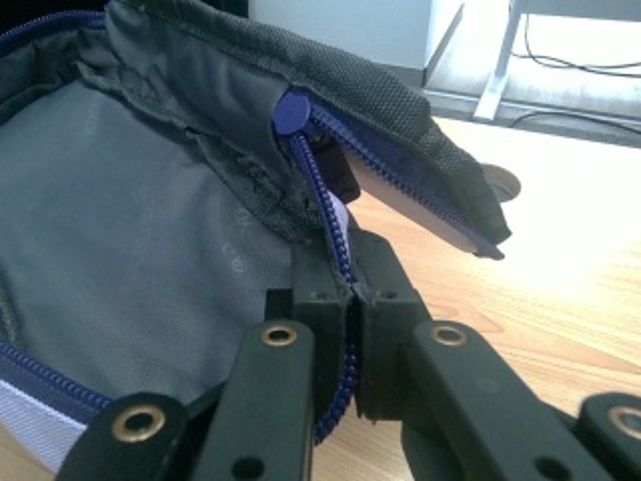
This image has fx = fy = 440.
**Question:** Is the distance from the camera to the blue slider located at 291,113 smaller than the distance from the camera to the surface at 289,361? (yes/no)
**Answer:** No

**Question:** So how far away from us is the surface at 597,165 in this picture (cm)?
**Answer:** ~35.3 centimeters

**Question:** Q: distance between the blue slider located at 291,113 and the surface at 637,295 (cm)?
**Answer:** ~25.7 centimeters

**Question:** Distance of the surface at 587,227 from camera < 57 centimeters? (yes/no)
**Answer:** Yes

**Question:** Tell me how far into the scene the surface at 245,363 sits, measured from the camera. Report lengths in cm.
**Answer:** ~6.4 centimeters

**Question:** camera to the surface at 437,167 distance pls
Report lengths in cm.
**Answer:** ~10.8 centimeters

